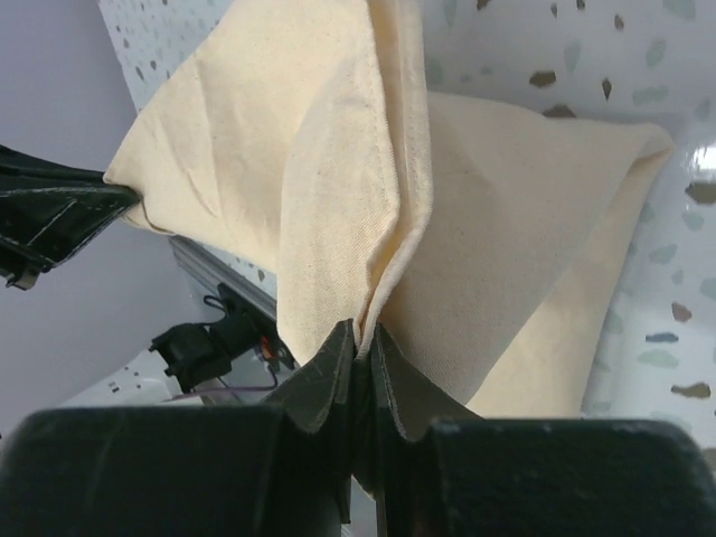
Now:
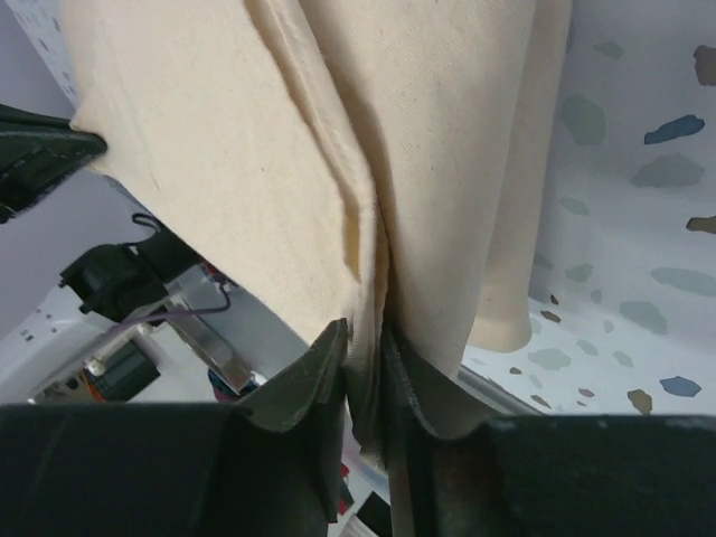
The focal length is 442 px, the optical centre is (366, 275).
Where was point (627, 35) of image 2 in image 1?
[636, 288]
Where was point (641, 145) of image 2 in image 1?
[644, 341]
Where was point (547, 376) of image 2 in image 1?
hidden
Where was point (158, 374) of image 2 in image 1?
hidden
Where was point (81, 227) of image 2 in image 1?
[146, 298]
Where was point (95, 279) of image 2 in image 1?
[179, 351]
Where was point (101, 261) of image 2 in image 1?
[183, 337]
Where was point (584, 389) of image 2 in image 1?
hidden
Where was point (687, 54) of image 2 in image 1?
[667, 305]
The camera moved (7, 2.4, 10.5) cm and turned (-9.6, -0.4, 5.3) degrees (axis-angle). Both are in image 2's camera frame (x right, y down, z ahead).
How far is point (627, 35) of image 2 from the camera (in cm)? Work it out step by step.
Match in image 1: (636, 288)
Lens distortion: small
Corrected for the turn = (636, 288) rotated by (9.6, 0.4, -5.3) degrees = (641, 188)
Disparity in y = 188 − 35 = 153 px
Pixels from centre = 188 − 275 = -87 px
Depth = (focal length × move down − pixels from centre × move ahead) / disparity = (442 × 2.4 − (-87) × 10.5) / 153 = (1060.8 − (-913.5)) / 153 = 1974.3 / 153 = 12.9 cm
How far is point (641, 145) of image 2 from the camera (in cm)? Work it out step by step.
Match in image 1: (644, 341)
Lens distortion: small
Corrected for the turn = (644, 341) rotated by (9.6, 0.4, -5.3) degrees = (648, 241)
Disparity in y = 241 − 145 = 96 px
Pixels from centre = 241 − 275 = -34 px
Depth = (focal length × move down − pixels from centre × move ahead) / disparity = (442 × 2.4 − (-34) × 10.5) / 96 = (1060.8 − (-357)) / 96 = 1417.8 / 96 = 14.8 cm
